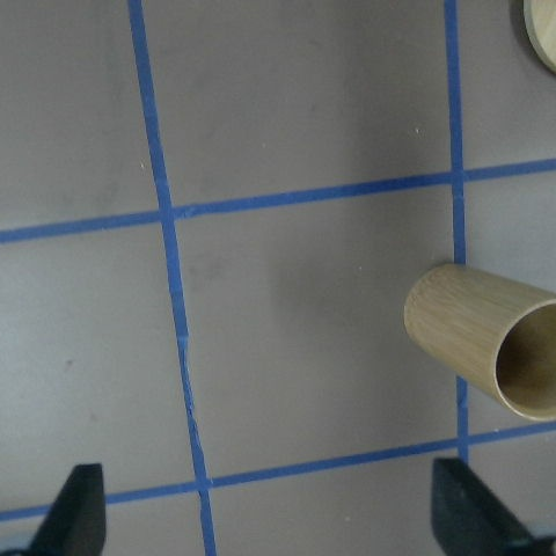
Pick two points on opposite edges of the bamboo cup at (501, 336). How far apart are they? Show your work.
True span ≈ 7.7 cm
Opposite edges: (484, 391), (520, 282)
Span in the image = √((520 - 484)² + (391 - 282)²) = 115 px
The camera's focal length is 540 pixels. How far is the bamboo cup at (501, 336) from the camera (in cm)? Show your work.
Depth = focal length · true span / span in the image = 540 · 7.7 / 115 = 36.2 cm
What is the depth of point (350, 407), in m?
0.47
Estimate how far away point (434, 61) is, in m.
0.41
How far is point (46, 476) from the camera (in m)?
0.46
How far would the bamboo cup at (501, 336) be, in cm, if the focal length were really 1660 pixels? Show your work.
Depth = focal length · true span / span in the image = 1660 · 7.7 / 115 = 111.1 cm
